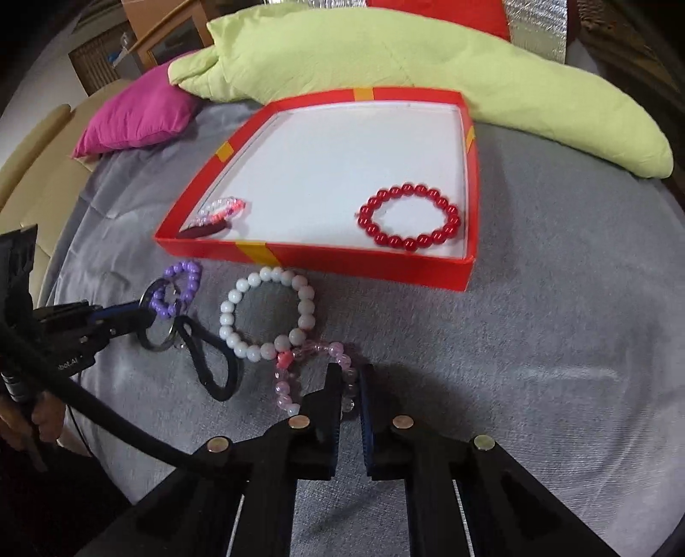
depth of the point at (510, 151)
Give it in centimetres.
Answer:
19.2
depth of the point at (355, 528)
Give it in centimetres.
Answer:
9.2
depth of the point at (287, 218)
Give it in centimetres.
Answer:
18.9
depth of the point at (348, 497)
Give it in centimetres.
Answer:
10.1
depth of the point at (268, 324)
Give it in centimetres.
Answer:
15.1
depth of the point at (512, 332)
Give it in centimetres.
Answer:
12.1
